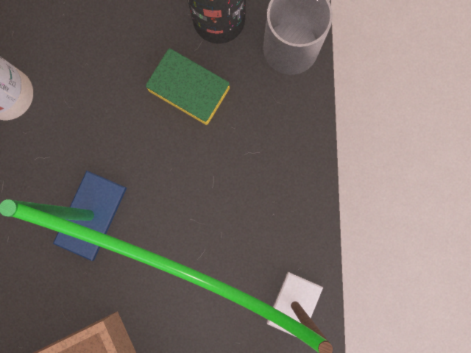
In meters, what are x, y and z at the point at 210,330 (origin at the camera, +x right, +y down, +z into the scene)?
(-0.033, 0.209, 0.707)

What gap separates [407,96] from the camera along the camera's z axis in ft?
5.483

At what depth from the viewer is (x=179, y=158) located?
0.731 meters

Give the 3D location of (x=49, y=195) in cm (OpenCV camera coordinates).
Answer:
(-26.0, 2.7, 72.8)

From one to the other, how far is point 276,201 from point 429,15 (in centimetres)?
126.3

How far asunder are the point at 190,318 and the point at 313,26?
0.435 meters

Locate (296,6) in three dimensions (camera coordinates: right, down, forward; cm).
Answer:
(8.1, -22.6, 69.2)

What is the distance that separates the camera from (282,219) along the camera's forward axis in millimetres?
721

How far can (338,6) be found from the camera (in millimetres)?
1704

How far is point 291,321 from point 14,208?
0.898ft

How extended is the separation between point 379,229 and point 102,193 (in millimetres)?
1123

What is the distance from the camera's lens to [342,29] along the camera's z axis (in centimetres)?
169.6

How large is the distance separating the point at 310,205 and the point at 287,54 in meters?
0.208

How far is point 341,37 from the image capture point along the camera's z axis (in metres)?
1.693

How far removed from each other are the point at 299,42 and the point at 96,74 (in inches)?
11.60

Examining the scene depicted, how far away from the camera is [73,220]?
2.326ft

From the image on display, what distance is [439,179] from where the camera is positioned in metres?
1.643

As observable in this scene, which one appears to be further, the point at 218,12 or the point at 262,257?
the point at 262,257

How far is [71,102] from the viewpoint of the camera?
0.741 meters

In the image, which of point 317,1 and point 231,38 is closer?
point 317,1
